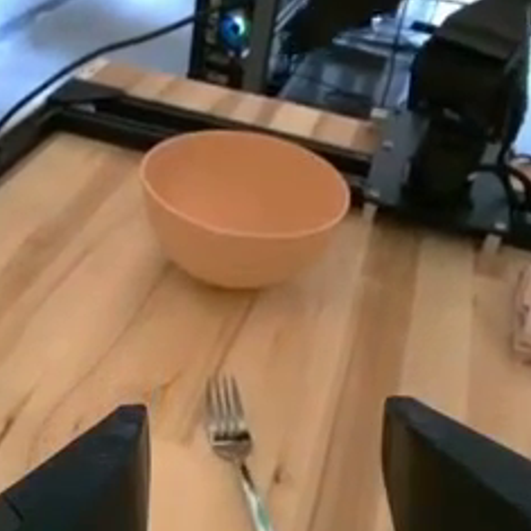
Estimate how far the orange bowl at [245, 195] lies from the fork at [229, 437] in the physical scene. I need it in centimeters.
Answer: Just about 22.8 cm.
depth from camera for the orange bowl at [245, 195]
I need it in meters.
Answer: 0.585 m.
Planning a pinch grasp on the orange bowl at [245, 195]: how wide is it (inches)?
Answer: Around 5.6 in, I'd say.
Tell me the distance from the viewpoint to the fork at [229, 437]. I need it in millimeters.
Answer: The fork at [229, 437] sits about 429 mm away.
